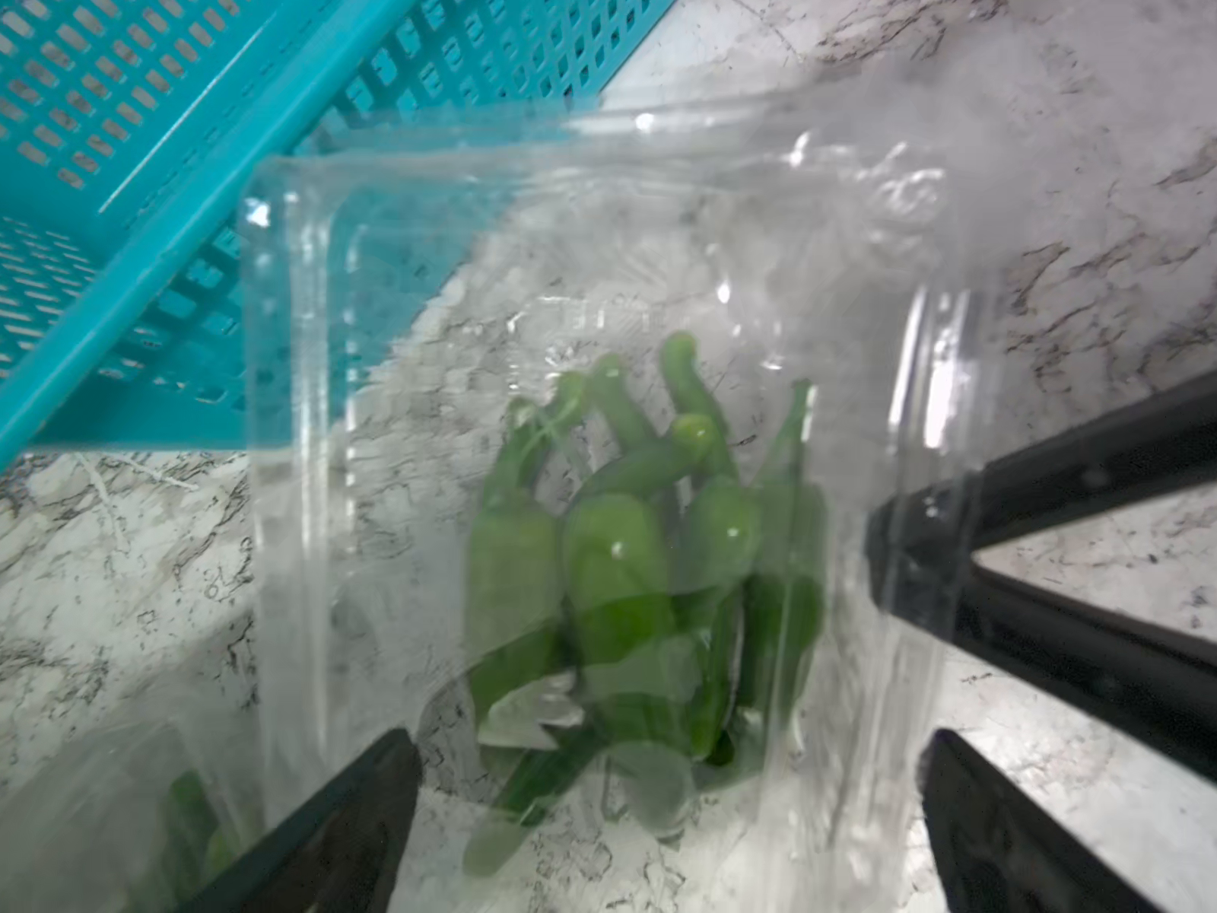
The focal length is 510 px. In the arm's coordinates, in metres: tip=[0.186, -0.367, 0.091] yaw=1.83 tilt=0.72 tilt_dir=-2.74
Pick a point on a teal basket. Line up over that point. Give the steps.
Teal basket: at (96, 116)
Where the gripper would land: (684, 683)
Offset right in the image ≈ -0.288 m
Offset up in the image ≈ 0.245 m
Image right, in the arm's axes = (cos(yaw), sin(yaw)) = (cos(1.83), sin(1.83)) = (-0.256, 0.967)
Image up, in the arm's axes = (-sin(yaw), cos(yaw)) = (-0.967, -0.256)
Move = offset right × image right + offset up × image up = -0.288 × (-0.256, 0.967) + 0.245 × (-0.967, -0.256) = (-0.163, -0.341) m
Target = tip + move = (0.186, -0.367) + (-0.163, -0.341) = (0.023, -0.708) m
Length of the move = √((-0.163)² + (-0.341)²) = 0.378 m
Already lined up (within 0.02 m)? 0.378 ≥ 0.02, so no
